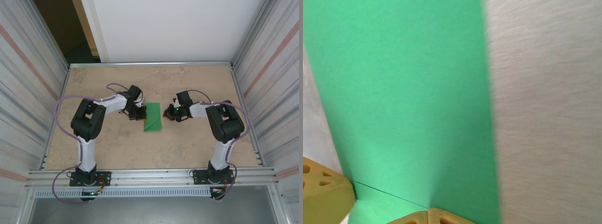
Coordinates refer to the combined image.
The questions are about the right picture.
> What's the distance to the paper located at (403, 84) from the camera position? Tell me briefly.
8.4 cm or so.
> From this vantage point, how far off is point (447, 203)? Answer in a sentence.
That's 8.5 cm.
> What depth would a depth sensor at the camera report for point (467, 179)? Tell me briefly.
Approximately 7.6 cm.
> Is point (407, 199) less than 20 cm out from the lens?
Yes.
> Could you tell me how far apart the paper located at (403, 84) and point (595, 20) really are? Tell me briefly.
Roughly 5.5 cm in a straight line.
